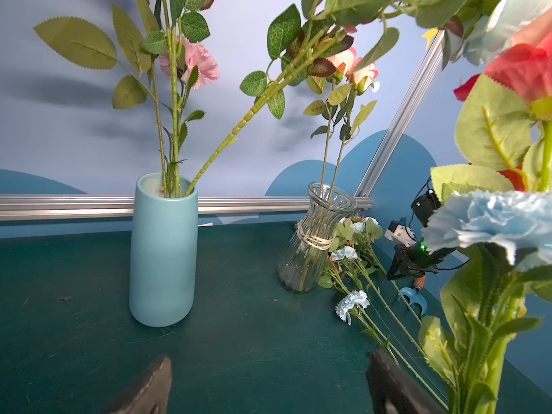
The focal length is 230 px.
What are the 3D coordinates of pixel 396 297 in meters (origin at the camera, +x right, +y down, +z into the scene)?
(0.303, 0.215, 0.581)

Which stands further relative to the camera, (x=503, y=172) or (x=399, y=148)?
(x=399, y=148)

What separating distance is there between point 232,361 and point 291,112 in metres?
0.488

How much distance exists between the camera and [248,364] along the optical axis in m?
0.340

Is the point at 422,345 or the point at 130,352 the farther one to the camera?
the point at 130,352

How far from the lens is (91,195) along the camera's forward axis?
0.416m

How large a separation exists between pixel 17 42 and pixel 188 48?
23.9 centimetres

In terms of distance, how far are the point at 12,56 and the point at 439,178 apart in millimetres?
515

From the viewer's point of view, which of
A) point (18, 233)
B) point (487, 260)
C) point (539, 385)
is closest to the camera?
point (487, 260)

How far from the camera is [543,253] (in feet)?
0.328

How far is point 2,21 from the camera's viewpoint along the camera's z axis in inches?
11.63

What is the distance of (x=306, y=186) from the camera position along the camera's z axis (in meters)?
0.716

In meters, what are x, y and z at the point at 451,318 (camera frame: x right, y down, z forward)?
(0.119, 0.071, 0.156)

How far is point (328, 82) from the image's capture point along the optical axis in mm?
516

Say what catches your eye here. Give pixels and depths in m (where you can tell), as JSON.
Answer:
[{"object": "turquoise vase", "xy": [162, 250], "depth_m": 0.281}, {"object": "ribbed glass vase", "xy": [315, 239]}]

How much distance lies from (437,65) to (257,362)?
0.801 meters

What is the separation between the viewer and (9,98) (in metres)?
0.329

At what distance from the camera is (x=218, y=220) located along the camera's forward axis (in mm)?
606
